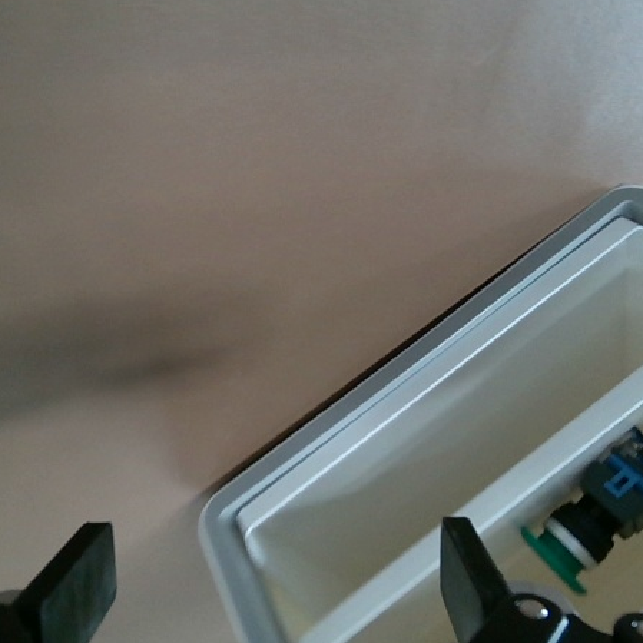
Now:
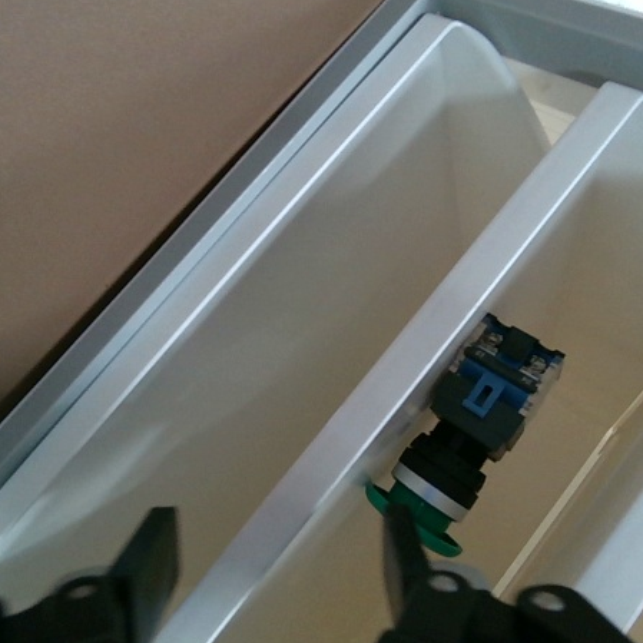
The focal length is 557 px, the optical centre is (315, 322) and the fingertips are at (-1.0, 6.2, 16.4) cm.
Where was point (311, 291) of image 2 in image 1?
[504, 384]
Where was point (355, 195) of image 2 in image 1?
[550, 325]
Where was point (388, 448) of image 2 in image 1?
[542, 506]
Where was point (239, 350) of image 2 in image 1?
[448, 415]
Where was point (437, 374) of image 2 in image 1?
[587, 461]
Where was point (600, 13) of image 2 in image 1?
out of view
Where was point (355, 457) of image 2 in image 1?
[511, 505]
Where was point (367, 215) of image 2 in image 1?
[554, 339]
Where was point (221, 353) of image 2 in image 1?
[436, 415]
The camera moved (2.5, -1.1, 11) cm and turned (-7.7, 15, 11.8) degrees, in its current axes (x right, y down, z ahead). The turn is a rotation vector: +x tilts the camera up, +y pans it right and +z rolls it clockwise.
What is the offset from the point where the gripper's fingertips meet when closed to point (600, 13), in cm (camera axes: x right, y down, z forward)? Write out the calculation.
In image 1: out of view, so can't triangulate
Estimated depth ~ 15.9 cm
Right of the camera ~ 8.3 cm
Down from the camera ~ -8.9 cm
Offset = (right, down, depth) - fingertips = (8.3, -8.9, 15.9) - (-1.0, 6.2, 16.4) = (9.3, -15.1, -0.5) cm
Between the fingers? no
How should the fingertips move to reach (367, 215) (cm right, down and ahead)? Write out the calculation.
In image 1: (554, 339)
Lens distortion: small, but the point shifts too little to triangulate reliably
Estimated depth ~ 20.4 cm
Right of the camera = (x - centre x) * depth / focal length = (367 - 315) * 20.4 / 557 = 1.9 cm
Down from the camera = (y - centre y) * depth / focal length = (215 - 322) * 20.4 / 557 = -3.9 cm
Offset = (right, down, depth) - fingertips = (1.9, -3.9, 20.4) - (-1.0, 6.2, 16.4) = (2.9, -10.1, 4.0) cm
Between the fingers? no
